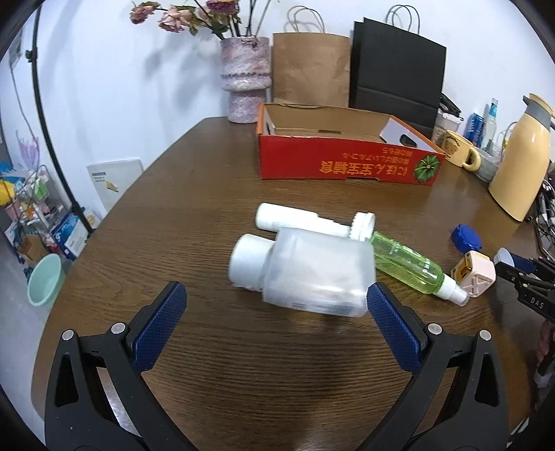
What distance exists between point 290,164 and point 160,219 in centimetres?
18.9

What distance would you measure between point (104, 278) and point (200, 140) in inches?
14.06

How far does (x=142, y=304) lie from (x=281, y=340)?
0.129m

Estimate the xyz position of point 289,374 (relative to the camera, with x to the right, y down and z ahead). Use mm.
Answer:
(10, 111, 125)

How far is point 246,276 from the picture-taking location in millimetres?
153

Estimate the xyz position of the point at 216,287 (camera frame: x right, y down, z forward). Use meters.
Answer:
(-0.052, 0.060, 0.179)

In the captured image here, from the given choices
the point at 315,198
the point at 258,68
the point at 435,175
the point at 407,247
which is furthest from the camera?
the point at 258,68

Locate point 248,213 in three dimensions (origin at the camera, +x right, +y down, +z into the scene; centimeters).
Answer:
(-3.2, -0.8, 25.2)

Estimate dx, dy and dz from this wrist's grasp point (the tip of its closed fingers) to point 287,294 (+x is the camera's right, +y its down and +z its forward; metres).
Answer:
(0.008, 0.017, 0.012)

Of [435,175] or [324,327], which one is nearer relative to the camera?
[324,327]

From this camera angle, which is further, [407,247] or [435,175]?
[435,175]

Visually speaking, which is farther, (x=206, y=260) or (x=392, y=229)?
(x=392, y=229)

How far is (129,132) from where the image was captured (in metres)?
0.641

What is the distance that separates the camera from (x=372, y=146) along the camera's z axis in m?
0.267

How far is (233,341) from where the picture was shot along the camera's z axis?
143 mm

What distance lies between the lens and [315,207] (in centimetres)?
26.3

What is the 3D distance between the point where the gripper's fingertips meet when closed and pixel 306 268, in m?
0.029

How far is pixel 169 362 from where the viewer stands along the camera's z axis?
124mm

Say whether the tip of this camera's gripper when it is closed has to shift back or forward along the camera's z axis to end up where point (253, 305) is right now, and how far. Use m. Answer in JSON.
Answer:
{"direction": "forward", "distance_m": 0.037}

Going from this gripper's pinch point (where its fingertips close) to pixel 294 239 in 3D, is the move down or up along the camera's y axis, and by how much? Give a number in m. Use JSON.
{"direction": "up", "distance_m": 0.020}

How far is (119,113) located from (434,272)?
97.7cm

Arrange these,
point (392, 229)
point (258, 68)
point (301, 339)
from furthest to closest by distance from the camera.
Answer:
point (258, 68)
point (392, 229)
point (301, 339)

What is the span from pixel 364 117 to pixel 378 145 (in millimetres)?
234

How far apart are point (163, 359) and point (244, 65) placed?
0.540 meters

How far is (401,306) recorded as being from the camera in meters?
0.077

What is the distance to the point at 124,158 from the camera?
2.366 ft

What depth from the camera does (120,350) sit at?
48 millimetres
